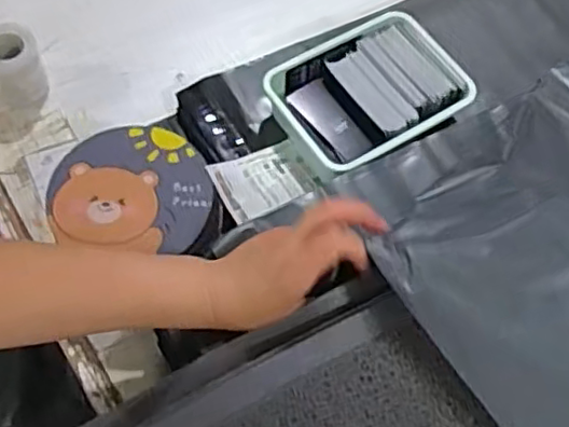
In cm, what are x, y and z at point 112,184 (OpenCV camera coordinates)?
(-14.0, -2.3, 57.1)

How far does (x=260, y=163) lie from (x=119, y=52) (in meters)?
0.219

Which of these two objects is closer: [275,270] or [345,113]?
[275,270]

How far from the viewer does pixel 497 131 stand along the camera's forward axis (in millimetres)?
608

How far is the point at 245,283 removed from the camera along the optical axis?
47.8cm

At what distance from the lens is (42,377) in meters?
1.046

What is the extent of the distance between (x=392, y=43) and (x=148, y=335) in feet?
1.164

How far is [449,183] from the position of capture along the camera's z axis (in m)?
0.567

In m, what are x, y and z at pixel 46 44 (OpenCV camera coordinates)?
(-0.248, -0.176, 0.728)

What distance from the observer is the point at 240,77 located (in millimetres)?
686

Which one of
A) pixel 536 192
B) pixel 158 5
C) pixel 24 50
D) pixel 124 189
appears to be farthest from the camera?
pixel 158 5

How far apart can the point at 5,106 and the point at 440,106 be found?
41.3 cm

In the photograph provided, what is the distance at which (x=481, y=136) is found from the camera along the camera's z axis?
606 mm

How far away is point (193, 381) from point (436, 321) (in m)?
0.179

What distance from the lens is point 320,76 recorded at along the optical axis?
0.665 metres

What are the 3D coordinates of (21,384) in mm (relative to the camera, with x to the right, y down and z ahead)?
(-392, 254, 1041)

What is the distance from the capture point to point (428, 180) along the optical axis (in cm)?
57.5

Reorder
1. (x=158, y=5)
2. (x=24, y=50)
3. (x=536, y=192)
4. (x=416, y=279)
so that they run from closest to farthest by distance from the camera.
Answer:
(x=416, y=279), (x=536, y=192), (x=24, y=50), (x=158, y=5)

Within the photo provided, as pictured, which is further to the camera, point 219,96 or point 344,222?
point 219,96

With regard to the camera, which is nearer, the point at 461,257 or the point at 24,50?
the point at 461,257

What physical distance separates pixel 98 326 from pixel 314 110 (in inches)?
11.40

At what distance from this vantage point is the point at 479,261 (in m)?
0.456

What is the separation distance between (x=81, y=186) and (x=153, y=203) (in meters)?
0.060
